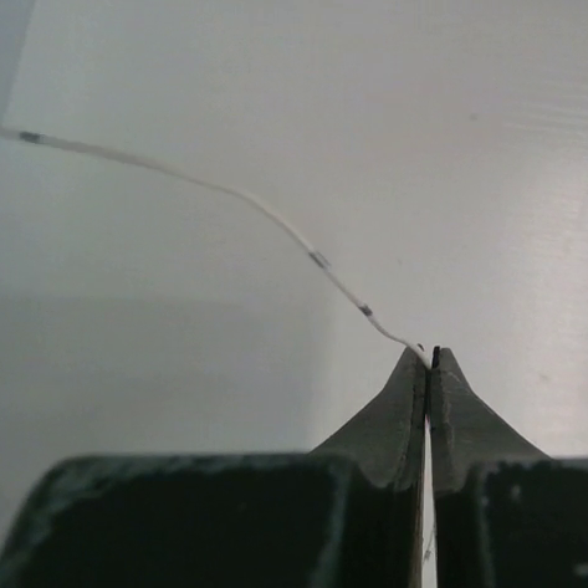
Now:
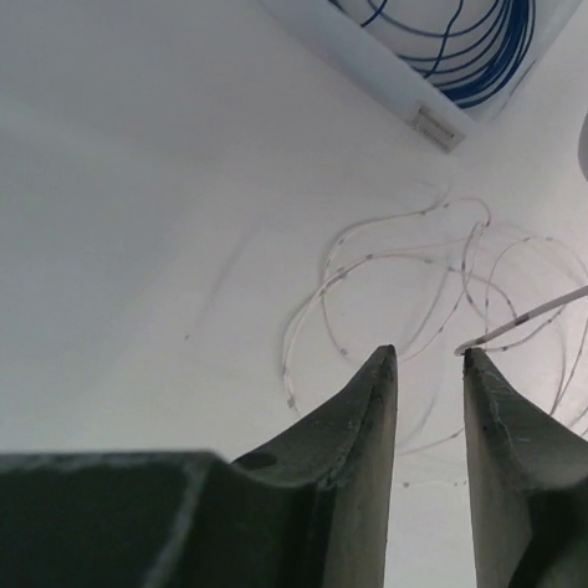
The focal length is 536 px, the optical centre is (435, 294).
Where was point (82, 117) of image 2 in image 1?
out of view
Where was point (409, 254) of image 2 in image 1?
out of view
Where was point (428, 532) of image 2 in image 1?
out of view
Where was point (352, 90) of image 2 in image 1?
out of view
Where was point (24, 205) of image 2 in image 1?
out of view
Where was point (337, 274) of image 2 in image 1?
out of view
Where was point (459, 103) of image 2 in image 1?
out of view
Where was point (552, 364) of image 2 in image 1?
out of view
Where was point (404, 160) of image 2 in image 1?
out of view
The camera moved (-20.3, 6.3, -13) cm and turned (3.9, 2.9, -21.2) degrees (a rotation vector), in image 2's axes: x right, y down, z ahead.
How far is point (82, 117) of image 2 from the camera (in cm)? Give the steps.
Same point in image 1: out of view, so can't triangulate
Depth by eye ≈ 25.8 cm
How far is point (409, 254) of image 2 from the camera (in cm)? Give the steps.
Same point in image 1: out of view, so can't triangulate
Depth by eye ≈ 29.5 cm
